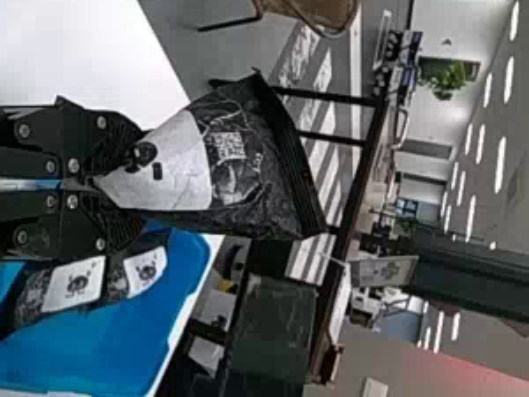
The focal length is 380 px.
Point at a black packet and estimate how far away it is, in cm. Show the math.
Pixel: (214, 173)
Edge pixels: (139, 213), (302, 148)
Size in pixels = √((302 - 139)² + (213 - 148)²) = 175 px
True size ≈ 9.1 cm
Distance = focal length × true size / size in pixels = 380 × 9.1 / 175 = 19.8 cm
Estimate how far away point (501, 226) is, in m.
5.930
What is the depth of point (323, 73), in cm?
400.3
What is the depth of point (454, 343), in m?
6.351
